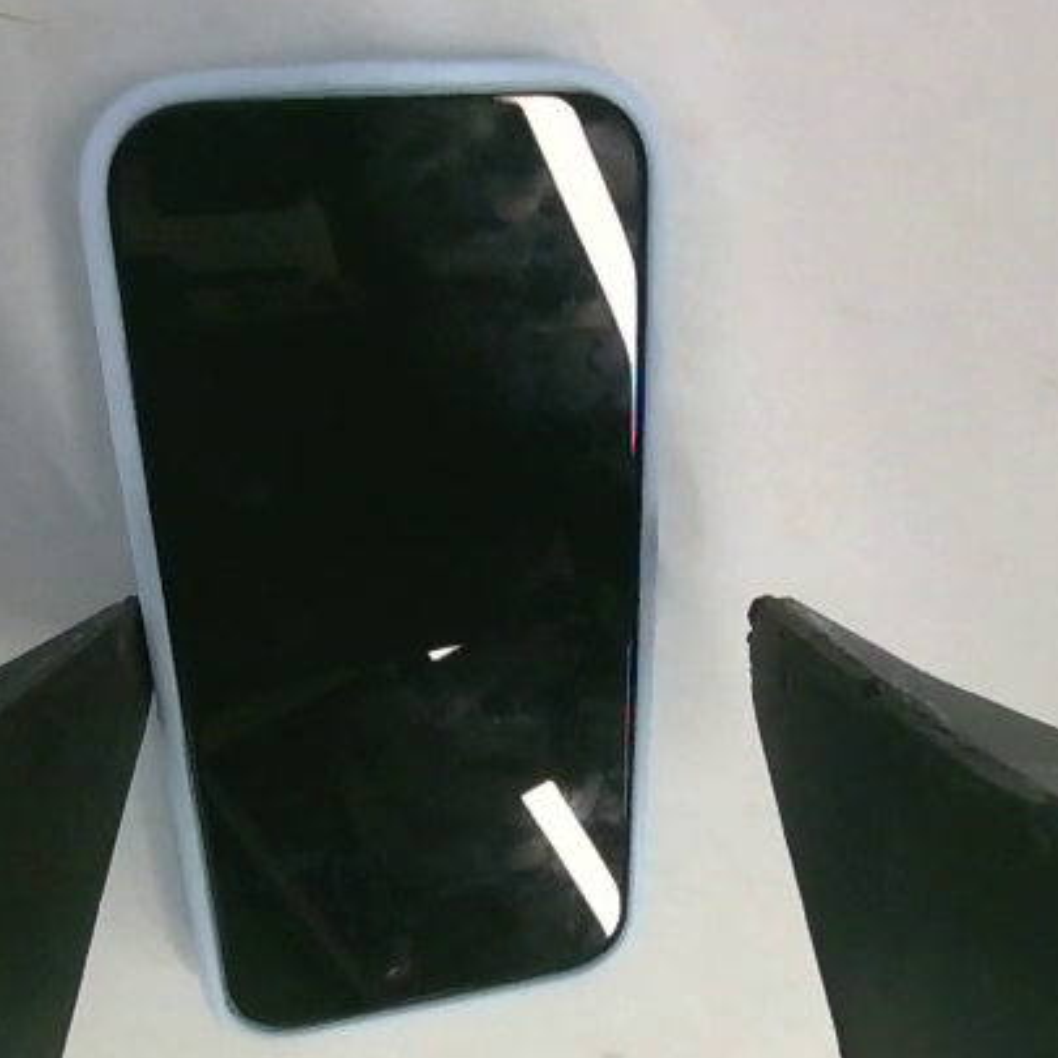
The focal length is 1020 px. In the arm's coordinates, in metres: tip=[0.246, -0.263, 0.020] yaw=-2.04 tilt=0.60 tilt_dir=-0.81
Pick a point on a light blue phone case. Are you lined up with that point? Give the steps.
Light blue phone case: at (97, 259)
Where the gripper would land if lowered vertically: (445, 620)
Gap right in the picture ≈ -0.043 m
Gap up in the picture ≈ 0.053 m
Picture right, in the arm's axes = (cos(yaw), sin(yaw)) = (cos(-2.04), sin(-2.04)) = (-0.452, -0.892)
Picture up, in the arm's axes = (-sin(yaw), cos(yaw)) = (0.892, -0.452)
Move = gap right × picture right + gap up × picture up = -0.043 × (-0.452, -0.892) + 0.053 × (0.892, -0.452) = (0.067, 0.014) m
New position = tip + move = (0.246, -0.263) + (0.067, 0.014) = (0.313, -0.249) m
Distance to move = √(0.067² + 0.014²) = 0.068 m
Lined up (within 0.02 m)? 0.068 ≥ 0.02, so no
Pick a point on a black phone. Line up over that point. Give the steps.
Black phone: at (372, 468)
Where the gripper would land if lowered vertically: (445, 620)
Gap right in the picture ≈ -0.010 m
Gap up in the picture ≈ 0.024 m
Picture right, in the arm's axes = (cos(yaw), sin(yaw)) = (cos(-2.04), sin(-2.04)) = (-0.452, -0.892)
Picture up, in the arm's axes = (-sin(yaw), cos(yaw)) = (0.892, -0.452)
Move = gap right × picture right + gap up × picture up = -0.010 × (-0.452, -0.892) + 0.024 × (0.892, -0.452) = (0.026, -0.002) m
New position = tip + move = (0.246, -0.263) + (0.026, -0.002) = (0.272, -0.265) m
Distance to move = √(0.026² + (-0.002)²) = 0.026 m
Already lined up (within 0.02 m)? 0.026 ≥ 0.02, so no
